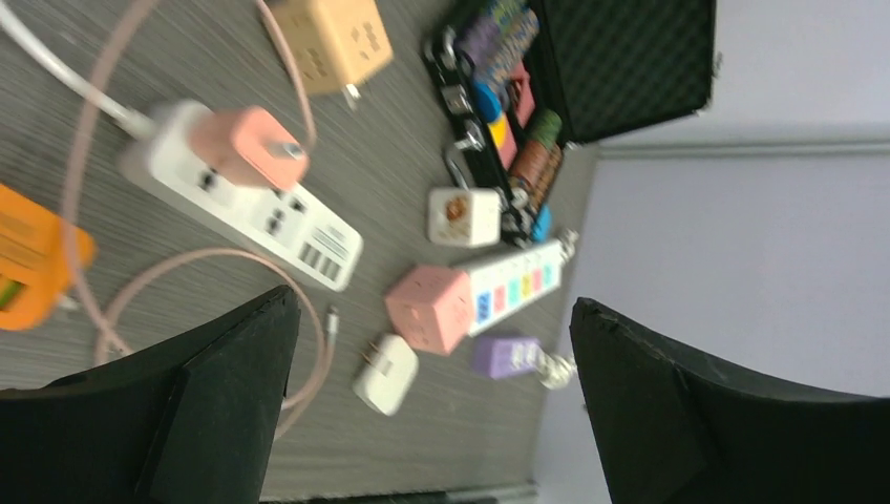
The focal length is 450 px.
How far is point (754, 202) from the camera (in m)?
0.866
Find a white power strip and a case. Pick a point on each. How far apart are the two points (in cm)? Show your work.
White power strip: at (282, 221), depth ≈ 29.0 cm
Case: at (619, 57), depth ≈ 61.9 cm
Offset across the image ≈ 42.4 cm
Depth offset = 61.9 - 29.0 = 32.9 cm
Distance = √(offset across the image² + depth offset²) = √(42.4² + 32.9²) = 53.7 cm
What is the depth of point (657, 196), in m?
0.960
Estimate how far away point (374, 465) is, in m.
0.441
